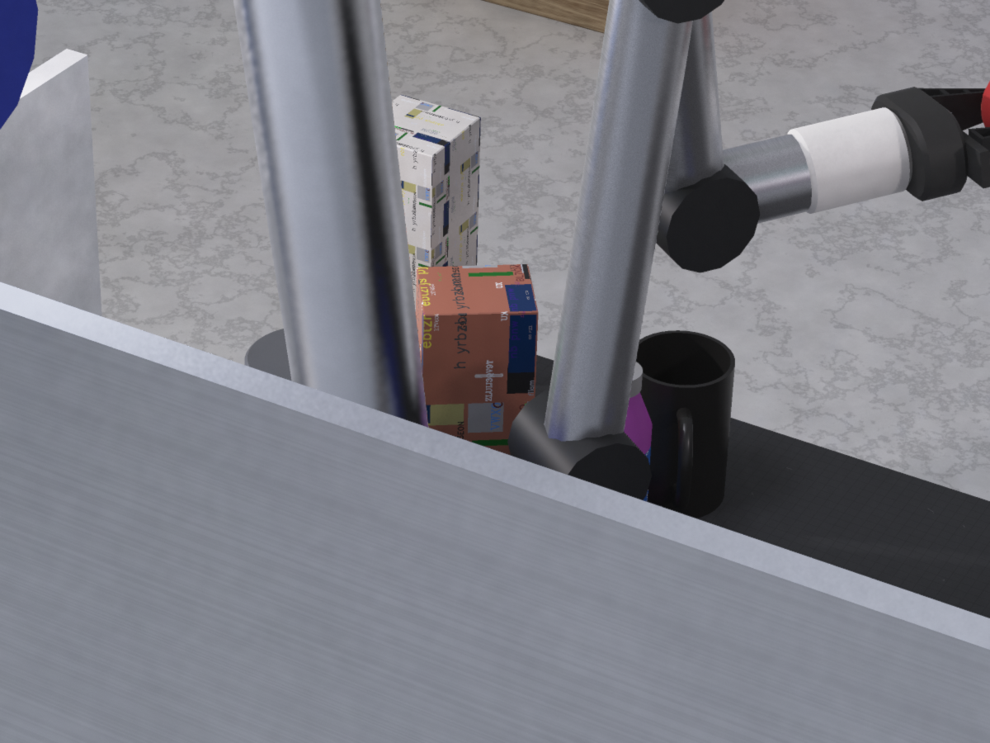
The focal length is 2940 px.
<question>In this picture, how far from the camera is the box at (477, 348) (metres)? Roughly is fine. Just the number.</question>
<answer>2.0</answer>
<question>Give me the depth of the mug at (687, 418). In metres, please. Roughly is fine. Just the number.</question>
<answer>2.0</answer>
<question>What is the distance between the camera and the surface at (916, 517) (metres)? Roughly is fine. Just the number.</question>
<answer>2.0</answer>
<question>The surface at (513, 360) is how far from the camera (metres)? Roughly is fine. Just the number.</question>
<answer>2.0</answer>
<question>Report the depth value at the surface at (658, 334). In metres, please. Roughly is fine. Just the number.</question>
<answer>2.0</answer>
<question>Tell me the distance from the viewpoint to the surface at (723, 410). In metres, please. Roughly is fine. Just the number.</question>
<answer>2.0</answer>
